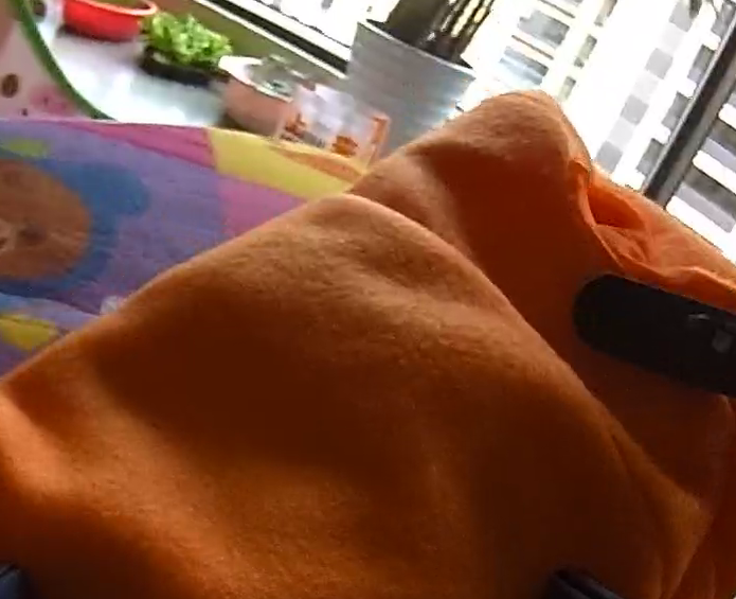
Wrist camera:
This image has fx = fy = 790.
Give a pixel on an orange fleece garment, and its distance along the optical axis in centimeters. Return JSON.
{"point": [287, 427], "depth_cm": 13.7}
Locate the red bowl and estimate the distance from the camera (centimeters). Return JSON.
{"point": [104, 9], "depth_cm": 229.4}
